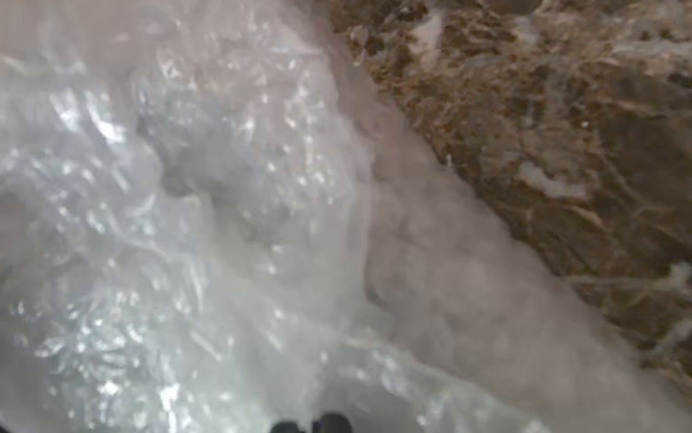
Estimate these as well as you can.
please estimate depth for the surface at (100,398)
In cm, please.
12.5 cm

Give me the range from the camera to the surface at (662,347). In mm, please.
136 mm

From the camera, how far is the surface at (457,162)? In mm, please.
154 mm

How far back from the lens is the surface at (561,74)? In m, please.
0.144 m

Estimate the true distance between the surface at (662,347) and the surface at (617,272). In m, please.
0.016 m

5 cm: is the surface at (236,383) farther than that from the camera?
yes

